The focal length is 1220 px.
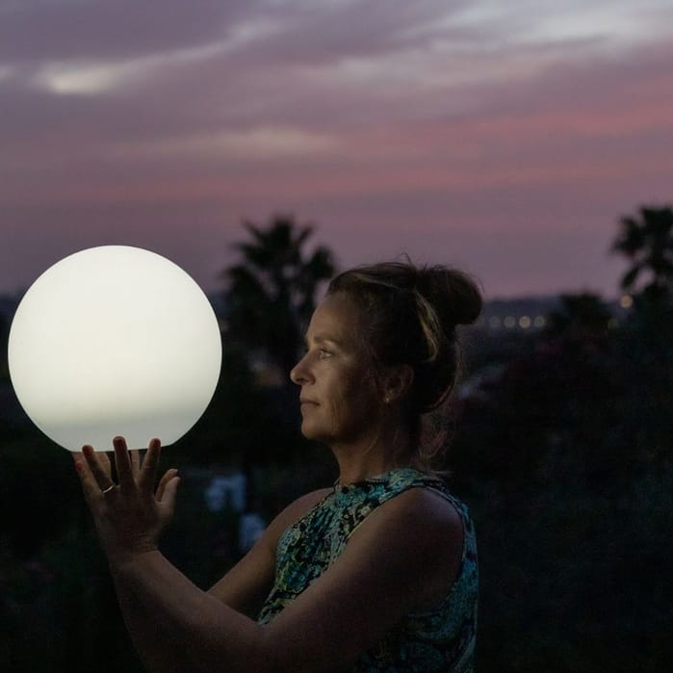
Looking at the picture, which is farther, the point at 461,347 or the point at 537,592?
the point at 537,592

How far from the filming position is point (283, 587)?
2199 mm

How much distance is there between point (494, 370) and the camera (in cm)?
1667

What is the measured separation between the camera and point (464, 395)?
15960mm

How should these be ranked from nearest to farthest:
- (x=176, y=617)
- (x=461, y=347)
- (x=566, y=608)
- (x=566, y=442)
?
(x=176, y=617)
(x=461, y=347)
(x=566, y=608)
(x=566, y=442)

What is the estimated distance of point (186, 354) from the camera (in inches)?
82.0

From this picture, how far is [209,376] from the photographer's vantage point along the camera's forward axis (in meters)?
2.16

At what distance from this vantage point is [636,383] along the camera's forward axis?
1215cm

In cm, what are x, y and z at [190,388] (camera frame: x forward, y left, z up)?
(210, 25, -9)

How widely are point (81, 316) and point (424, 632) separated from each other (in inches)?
30.4

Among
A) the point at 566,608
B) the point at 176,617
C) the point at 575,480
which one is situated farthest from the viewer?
the point at 575,480

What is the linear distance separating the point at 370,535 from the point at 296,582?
268 mm

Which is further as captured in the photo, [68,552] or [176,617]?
[68,552]

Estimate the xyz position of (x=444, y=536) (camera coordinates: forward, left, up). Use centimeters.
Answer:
(202, -18, -33)

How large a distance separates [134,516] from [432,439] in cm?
70

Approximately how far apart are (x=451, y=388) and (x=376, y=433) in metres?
0.19

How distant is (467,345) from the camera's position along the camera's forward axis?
2.44 meters

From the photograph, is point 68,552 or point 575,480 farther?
point 575,480

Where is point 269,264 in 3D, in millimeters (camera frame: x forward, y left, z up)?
(26689, 1471, 1576)

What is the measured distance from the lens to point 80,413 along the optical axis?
202 centimetres

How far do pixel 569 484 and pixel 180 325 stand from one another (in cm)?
794

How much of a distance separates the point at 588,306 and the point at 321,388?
1960 cm

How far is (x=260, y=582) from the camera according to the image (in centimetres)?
234
